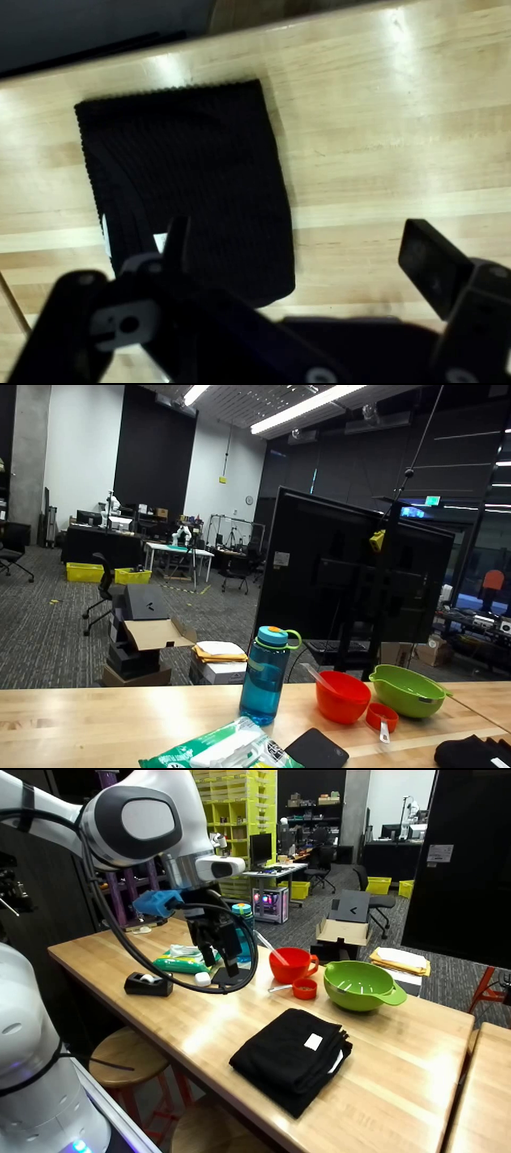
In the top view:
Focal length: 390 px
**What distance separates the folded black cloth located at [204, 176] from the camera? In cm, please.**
37.8 cm

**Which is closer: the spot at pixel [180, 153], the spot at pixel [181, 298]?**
the spot at pixel [181, 298]

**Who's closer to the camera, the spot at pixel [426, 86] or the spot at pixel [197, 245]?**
the spot at pixel [426, 86]

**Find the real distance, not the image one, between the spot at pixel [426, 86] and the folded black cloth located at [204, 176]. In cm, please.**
21.1 cm

